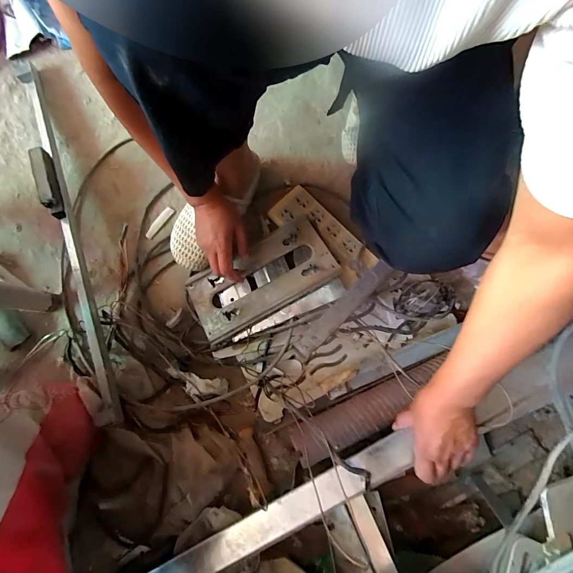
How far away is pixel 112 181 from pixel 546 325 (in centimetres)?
71.2

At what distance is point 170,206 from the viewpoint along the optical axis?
0.642 metres

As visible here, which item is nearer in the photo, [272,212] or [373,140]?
[373,140]

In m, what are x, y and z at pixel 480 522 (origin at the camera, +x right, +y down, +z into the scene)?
(0.310, 0.376, 0.550)

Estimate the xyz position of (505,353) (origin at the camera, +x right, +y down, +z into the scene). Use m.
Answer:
(0.221, 0.067, 0.343)

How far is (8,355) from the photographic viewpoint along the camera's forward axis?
56.1 centimetres

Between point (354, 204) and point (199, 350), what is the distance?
357mm

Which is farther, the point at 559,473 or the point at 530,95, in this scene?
the point at 559,473

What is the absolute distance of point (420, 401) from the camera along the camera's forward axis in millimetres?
436

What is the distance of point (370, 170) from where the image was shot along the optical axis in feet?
1.367

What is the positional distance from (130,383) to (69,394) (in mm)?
92

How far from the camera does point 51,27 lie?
62.6 cm

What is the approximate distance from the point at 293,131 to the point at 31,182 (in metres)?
0.549

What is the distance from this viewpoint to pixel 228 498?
0.548m

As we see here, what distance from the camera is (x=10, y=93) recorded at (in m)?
0.642

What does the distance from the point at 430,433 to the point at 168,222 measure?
0.558 metres

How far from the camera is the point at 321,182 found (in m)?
0.683

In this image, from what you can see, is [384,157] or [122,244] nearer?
[384,157]

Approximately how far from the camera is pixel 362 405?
20.97 inches

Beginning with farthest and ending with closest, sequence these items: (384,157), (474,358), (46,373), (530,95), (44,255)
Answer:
1. (44,255)
2. (46,373)
3. (384,157)
4. (474,358)
5. (530,95)

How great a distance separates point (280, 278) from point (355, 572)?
17.14 inches

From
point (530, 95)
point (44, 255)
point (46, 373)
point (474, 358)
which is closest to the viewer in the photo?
point (530, 95)

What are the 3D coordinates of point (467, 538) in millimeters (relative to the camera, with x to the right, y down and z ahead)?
(284, 396, 543)
